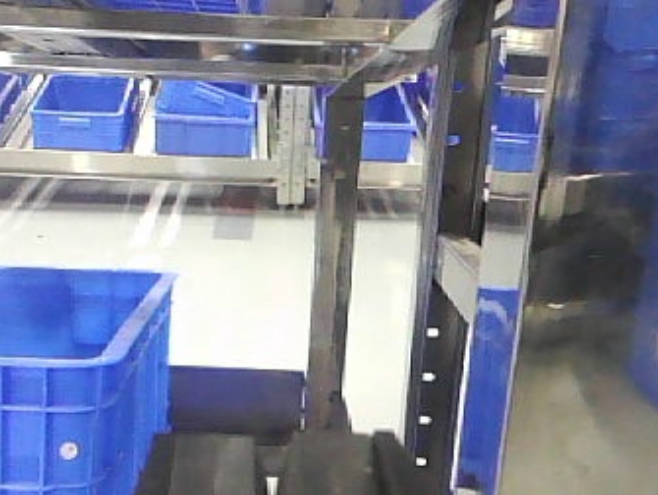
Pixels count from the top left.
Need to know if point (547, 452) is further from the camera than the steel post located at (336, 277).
no

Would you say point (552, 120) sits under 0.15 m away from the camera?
no

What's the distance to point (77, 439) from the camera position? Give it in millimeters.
590 mm.

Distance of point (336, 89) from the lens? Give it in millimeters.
About 917 mm.

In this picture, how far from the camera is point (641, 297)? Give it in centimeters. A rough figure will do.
It's 22 cm away.

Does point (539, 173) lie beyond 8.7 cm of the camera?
yes

